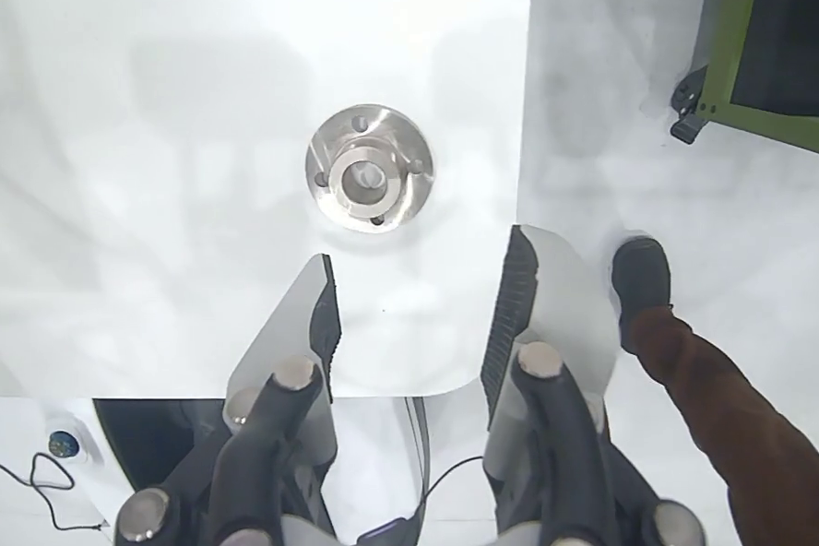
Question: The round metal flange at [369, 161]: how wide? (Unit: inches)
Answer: 2.2

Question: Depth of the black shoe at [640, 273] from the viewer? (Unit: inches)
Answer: 33.1

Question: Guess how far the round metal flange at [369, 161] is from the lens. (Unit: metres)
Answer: 0.176

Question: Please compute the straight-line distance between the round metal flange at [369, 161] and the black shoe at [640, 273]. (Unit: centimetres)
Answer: 80.3

